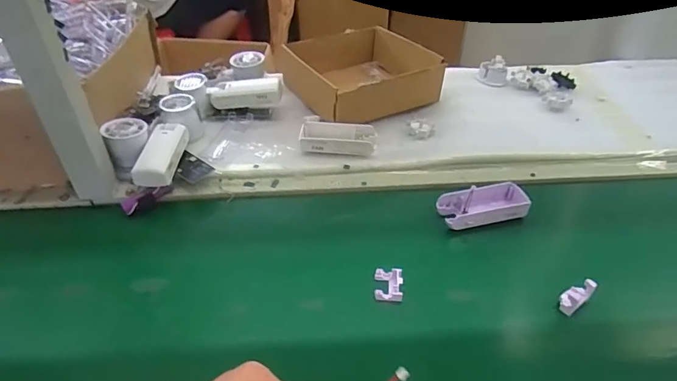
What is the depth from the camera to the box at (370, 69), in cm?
79.2
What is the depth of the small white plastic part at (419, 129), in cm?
71.3
